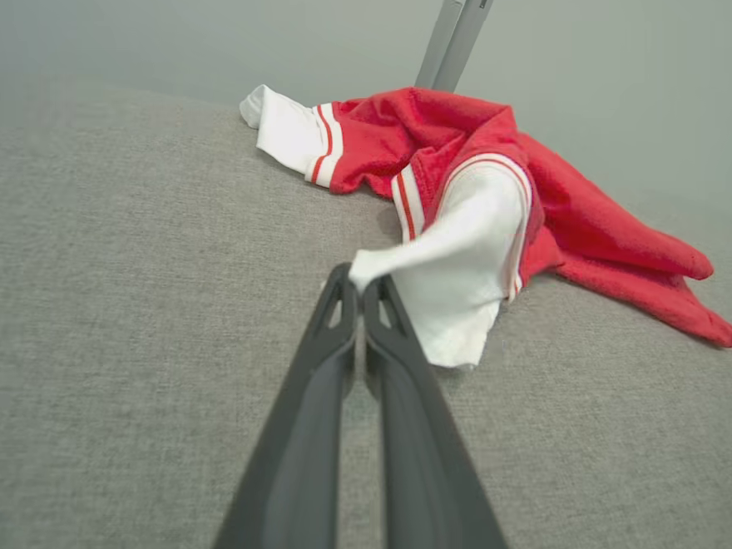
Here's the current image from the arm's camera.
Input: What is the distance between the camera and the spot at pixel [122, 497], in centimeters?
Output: 12.4cm
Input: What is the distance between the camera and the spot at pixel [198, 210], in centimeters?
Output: 22.0cm
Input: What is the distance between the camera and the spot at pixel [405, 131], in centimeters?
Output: 30.5cm
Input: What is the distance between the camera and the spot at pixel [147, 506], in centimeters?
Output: 12.4cm
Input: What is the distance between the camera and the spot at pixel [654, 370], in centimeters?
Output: 23.6cm
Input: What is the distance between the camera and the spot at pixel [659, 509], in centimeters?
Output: 17.8cm
